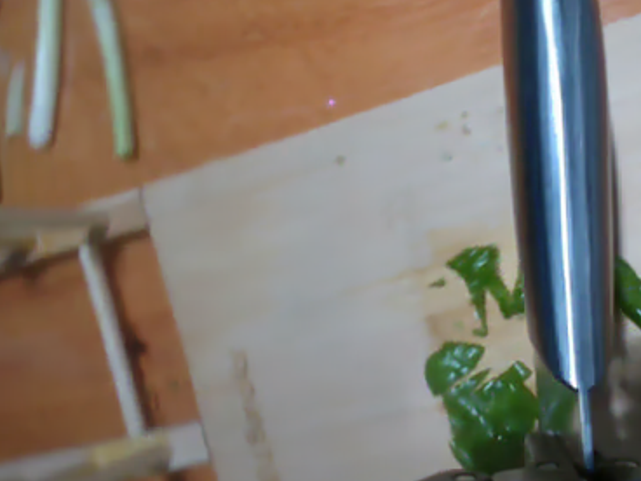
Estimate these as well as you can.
Q1. Note to self: check how much farther the spot at [87, 53] is from the camera than the spot at [305, 478]. Report lengths in cm.
A1. It's 5.6cm farther away.

Q2. Note to self: check how much farther the spot at [114, 382] is from the camera than the spot at [436, 443]. Report lengths in cm.
A2. It's 7.8cm farther away.

Q3. How far is the spot at [296, 77] from where the picture was taken? Report lengths in cm.
A3. Looks like 37.4cm.

Q4. what depth is the spot at [281, 379] at
Report lengths in cm.
A4. 36.2cm.

